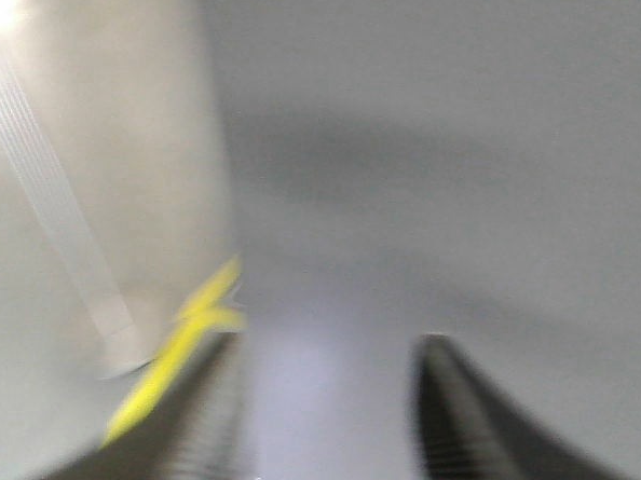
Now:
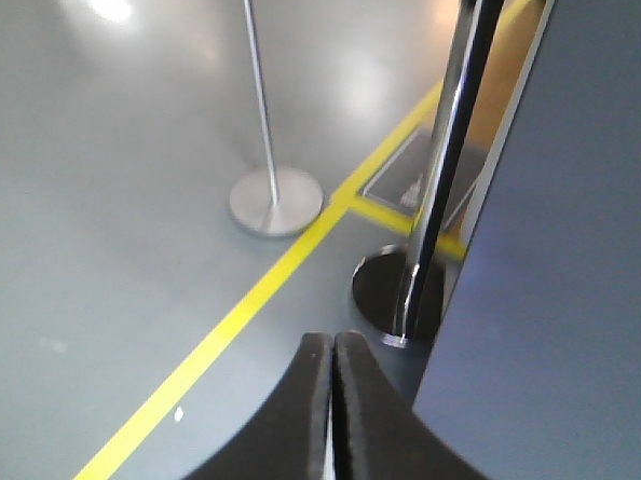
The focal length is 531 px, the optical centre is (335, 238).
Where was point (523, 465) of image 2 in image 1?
out of view
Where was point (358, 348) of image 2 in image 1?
on the gripper
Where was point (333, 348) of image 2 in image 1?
on the gripper
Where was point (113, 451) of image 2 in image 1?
out of view
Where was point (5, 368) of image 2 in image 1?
out of view
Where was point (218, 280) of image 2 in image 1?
[55, 448]
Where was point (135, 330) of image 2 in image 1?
out of view
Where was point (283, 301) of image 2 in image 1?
hidden
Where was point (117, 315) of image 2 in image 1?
out of view
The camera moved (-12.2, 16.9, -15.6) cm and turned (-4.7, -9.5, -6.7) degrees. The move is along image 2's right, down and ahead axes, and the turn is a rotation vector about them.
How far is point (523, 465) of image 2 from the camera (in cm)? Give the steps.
Same point in image 1: out of view, so can't triangulate
Estimated depth ≈ 78.5 cm
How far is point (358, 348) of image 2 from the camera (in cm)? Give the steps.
Same point in image 1: it moves with the camera, so can't triangulate
Estimated depth ≈ 11.1 cm
